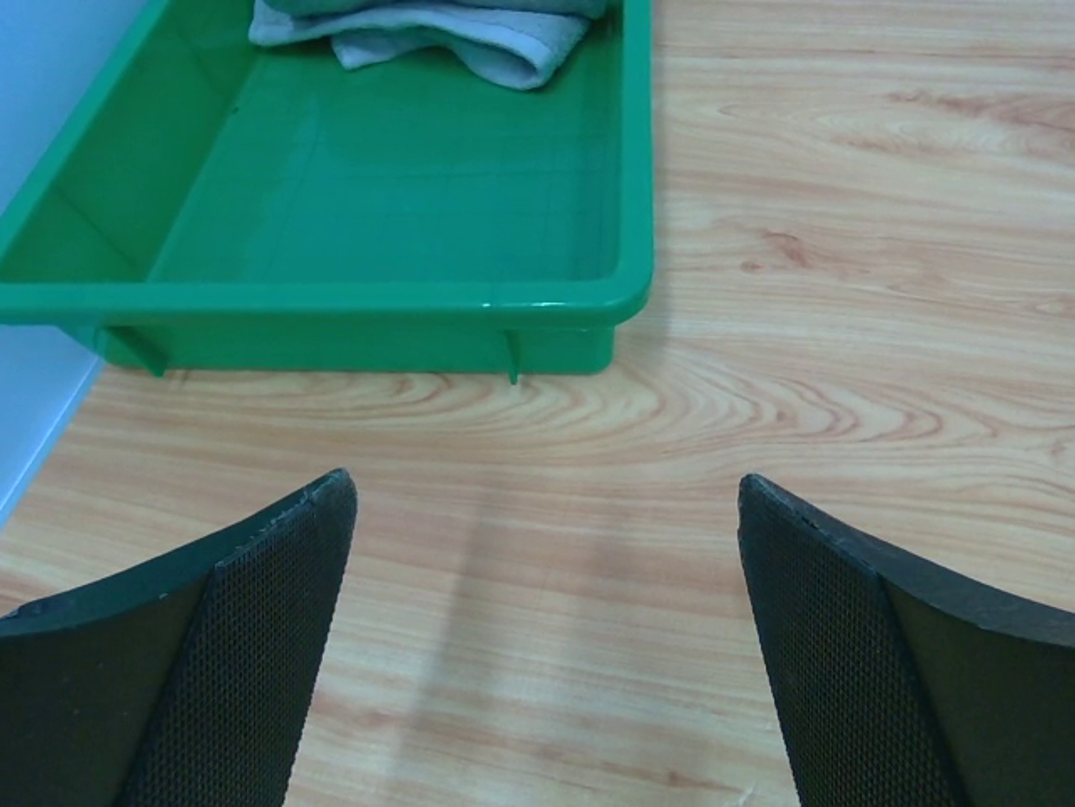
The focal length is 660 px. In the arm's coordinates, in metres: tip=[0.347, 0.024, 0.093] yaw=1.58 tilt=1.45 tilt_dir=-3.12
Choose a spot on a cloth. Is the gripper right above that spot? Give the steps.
Cloth: at (513, 49)
Spot straight below the gripper: (571, 604)
Offset right in the image: about -0.022 m
Offset up in the image: about 0.268 m
Image right, in the arm's axes = (cos(yaw), sin(yaw)) = (cos(1.58), sin(1.58)) = (-0.009, 1.000)
Image up, in the arm's axes = (-sin(yaw), cos(yaw)) = (-1.000, -0.009)
Move = offset right * image right + offset up * image up = -0.022 * (-0.009, 1.000) + 0.268 * (-1.000, -0.009) = (-0.268, -0.024) m
Goal = tip + move = (0.347, 0.024) + (-0.268, -0.024) = (0.079, 0.000) m
Distance to move = sqrt((-0.268)^2 + (-0.024)^2) = 0.269 m
Lined up (within 0.02 m)? 0.269 >= 0.02, so no
